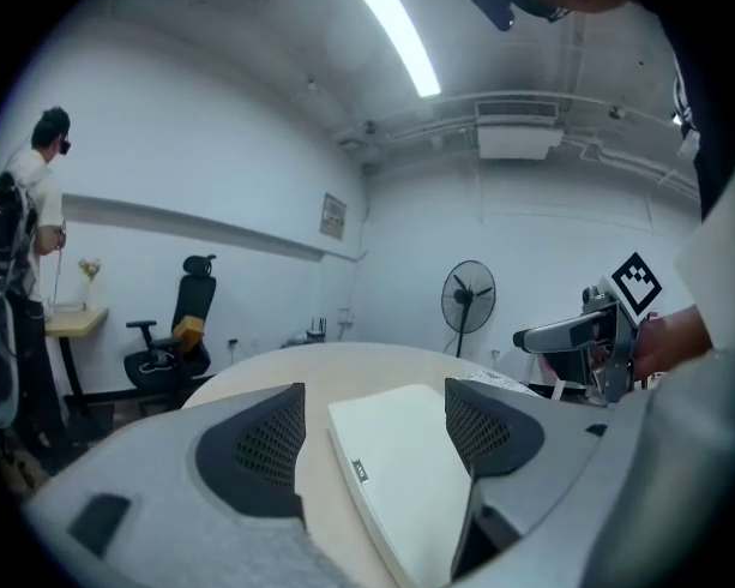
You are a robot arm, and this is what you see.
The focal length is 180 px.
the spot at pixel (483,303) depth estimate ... 71.5in.
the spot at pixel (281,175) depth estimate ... 62.5in.
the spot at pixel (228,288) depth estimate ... 56.0in.
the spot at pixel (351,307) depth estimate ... 112.6in.
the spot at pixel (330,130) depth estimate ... 73.9in.
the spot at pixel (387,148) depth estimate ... 87.3in.
